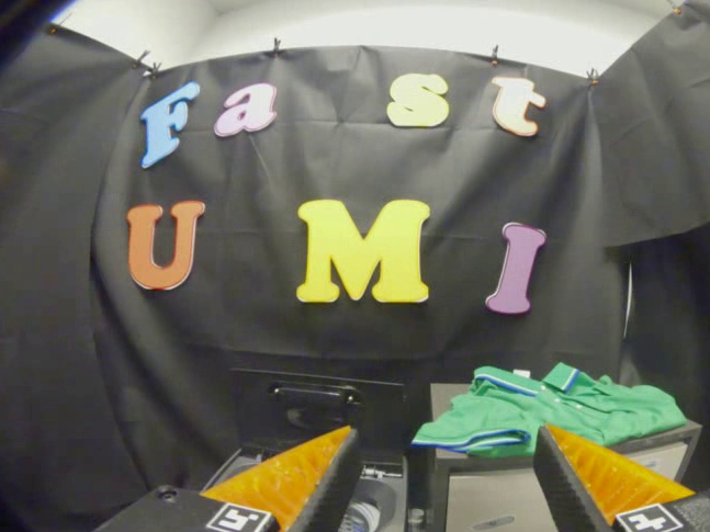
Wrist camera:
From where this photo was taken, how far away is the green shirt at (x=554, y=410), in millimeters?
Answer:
Depth: 428 millimeters.
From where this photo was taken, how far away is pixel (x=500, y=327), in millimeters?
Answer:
Depth: 939 millimeters.
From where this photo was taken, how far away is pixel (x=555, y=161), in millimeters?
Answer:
Depth: 953 millimeters.
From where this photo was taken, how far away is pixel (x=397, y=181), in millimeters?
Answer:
Depth: 998 millimeters.
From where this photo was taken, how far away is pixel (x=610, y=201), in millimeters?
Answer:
Depth: 874 millimeters.
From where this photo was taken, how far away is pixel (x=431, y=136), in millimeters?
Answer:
Depth: 1009 millimeters.
